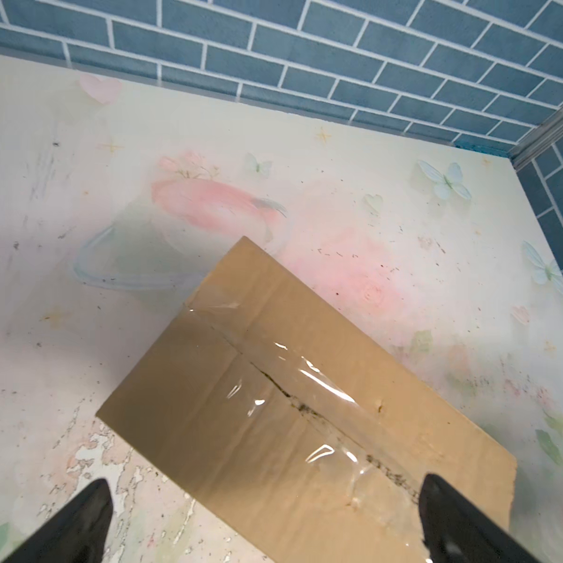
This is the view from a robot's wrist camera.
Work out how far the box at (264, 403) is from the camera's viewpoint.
0.175 metres
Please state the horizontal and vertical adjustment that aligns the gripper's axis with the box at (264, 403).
right by 0.002 metres; down by 0.035 metres
